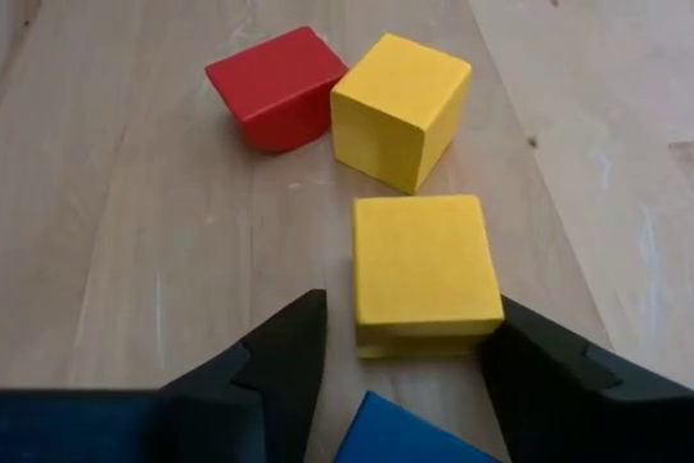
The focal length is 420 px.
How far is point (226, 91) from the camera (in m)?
0.126
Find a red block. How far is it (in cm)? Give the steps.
Pixel: (278, 88)
Edge pixels: (233, 115), (344, 65)
Size in pixels = √((344 - 233)² + (115 - 65)²) = 122 px
Physical size ≈ 3.8 cm
Depth = focal length · physical size / size in pixels = 420 · 3.8 / 122 = 13.1 cm
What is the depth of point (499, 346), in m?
0.088
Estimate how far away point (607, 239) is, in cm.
12.3
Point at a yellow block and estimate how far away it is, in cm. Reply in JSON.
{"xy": [487, 302], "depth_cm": 8.2}
